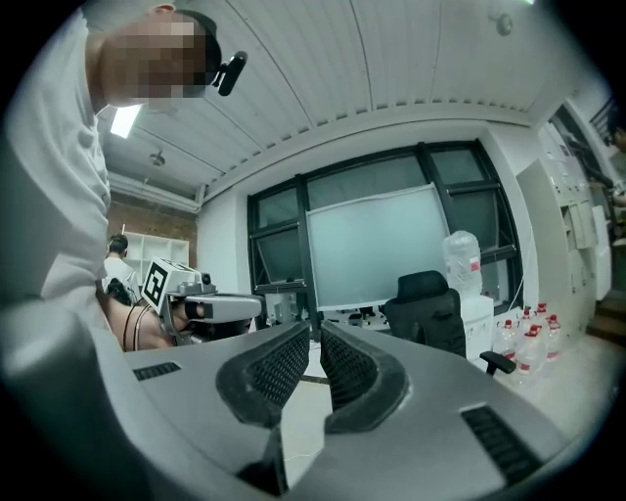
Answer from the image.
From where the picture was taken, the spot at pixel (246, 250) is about 6.7 feet away.
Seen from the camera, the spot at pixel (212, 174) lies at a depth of 6.3 feet.
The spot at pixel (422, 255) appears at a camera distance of 4.5 feet.
